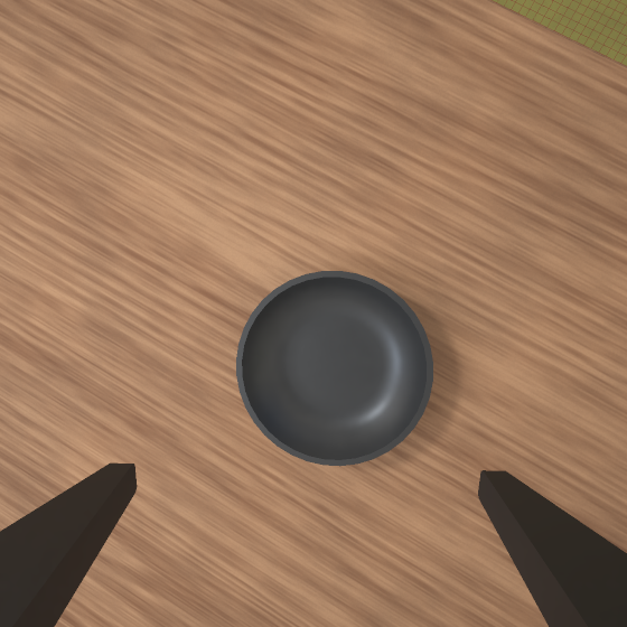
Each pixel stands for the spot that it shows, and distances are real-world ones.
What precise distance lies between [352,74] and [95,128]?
0.140m

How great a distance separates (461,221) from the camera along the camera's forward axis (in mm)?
209

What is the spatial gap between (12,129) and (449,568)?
1.109 ft

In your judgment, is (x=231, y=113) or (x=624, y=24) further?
(x=624, y=24)

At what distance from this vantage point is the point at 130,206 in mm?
232

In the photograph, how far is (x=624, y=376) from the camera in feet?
0.670

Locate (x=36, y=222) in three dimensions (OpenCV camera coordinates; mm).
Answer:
(-157, -52, 240)

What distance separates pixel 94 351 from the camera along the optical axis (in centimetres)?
24.2

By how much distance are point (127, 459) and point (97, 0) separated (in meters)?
0.251

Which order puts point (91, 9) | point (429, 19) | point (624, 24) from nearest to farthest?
1. point (429, 19)
2. point (91, 9)
3. point (624, 24)

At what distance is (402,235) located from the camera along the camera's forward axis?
0.700 ft

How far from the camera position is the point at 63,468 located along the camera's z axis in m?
0.250

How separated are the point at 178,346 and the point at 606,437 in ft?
0.733

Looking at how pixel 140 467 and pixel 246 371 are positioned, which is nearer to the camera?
pixel 246 371

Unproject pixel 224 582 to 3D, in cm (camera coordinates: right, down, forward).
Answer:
(-5.1, 15.4, 24.2)

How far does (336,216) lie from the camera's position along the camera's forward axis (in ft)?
0.712

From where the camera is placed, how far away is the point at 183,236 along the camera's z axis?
22.9cm

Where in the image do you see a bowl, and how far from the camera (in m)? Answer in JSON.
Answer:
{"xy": [335, 367], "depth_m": 0.219}
